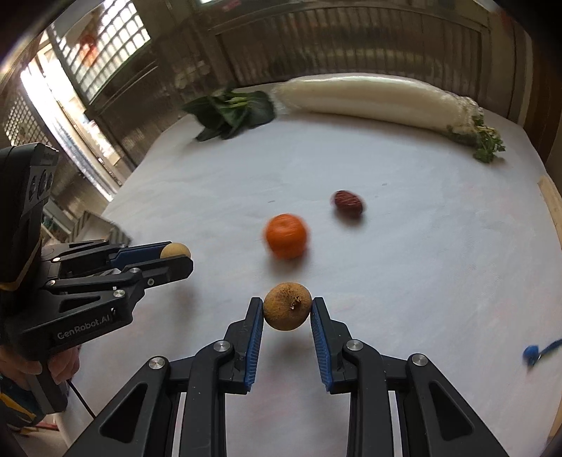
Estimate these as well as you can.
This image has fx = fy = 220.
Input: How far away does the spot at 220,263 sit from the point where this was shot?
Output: 184 millimetres
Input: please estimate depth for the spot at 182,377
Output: 63 millimetres
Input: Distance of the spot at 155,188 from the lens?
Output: 299 millimetres
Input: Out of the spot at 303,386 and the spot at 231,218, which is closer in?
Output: The spot at 303,386
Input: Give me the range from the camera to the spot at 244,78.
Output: 429 millimetres
